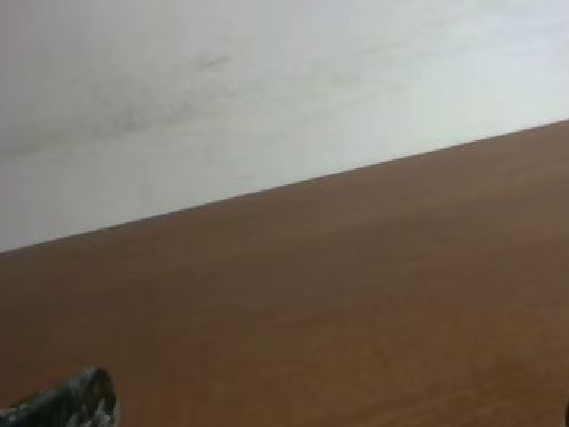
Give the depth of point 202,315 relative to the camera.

approximately 42.8 centimeters

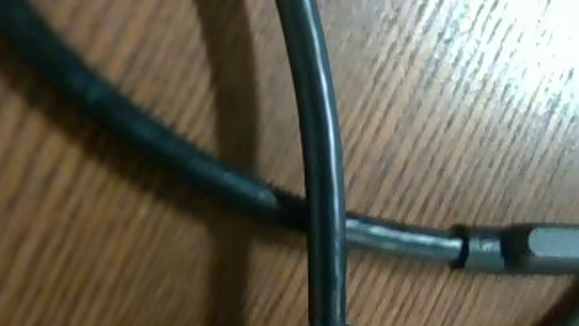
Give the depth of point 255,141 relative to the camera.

approximately 9.4 centimeters

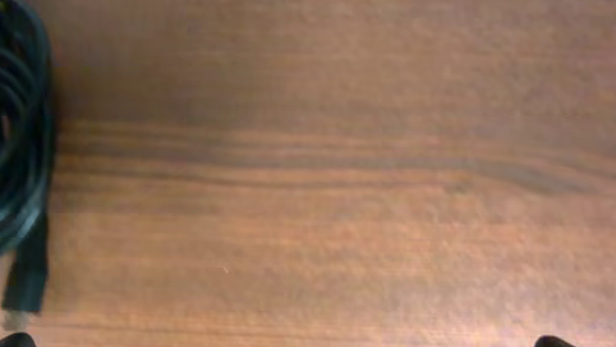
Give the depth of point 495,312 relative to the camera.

approximately 23.6 centimeters

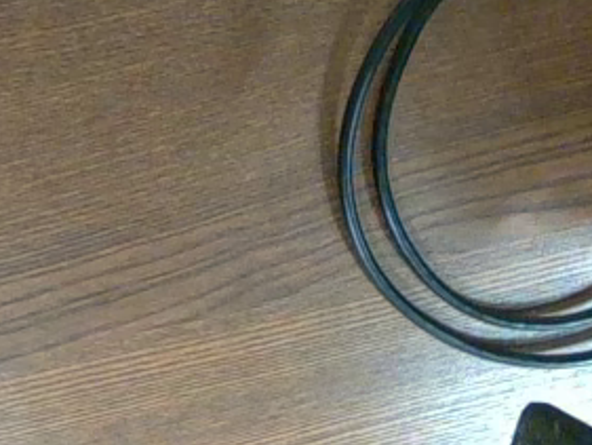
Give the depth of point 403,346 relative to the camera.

approximately 28.5 centimeters

